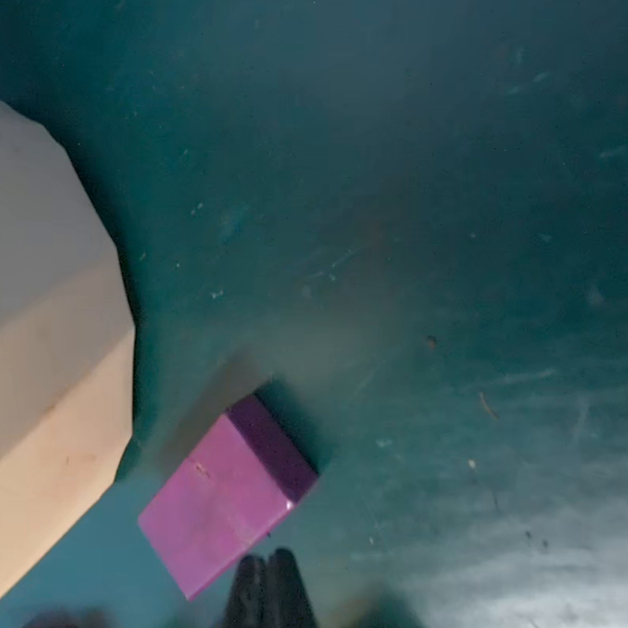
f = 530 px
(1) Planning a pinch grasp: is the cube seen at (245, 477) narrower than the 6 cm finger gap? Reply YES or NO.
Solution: YES
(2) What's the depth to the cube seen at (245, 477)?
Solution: 13.6 cm
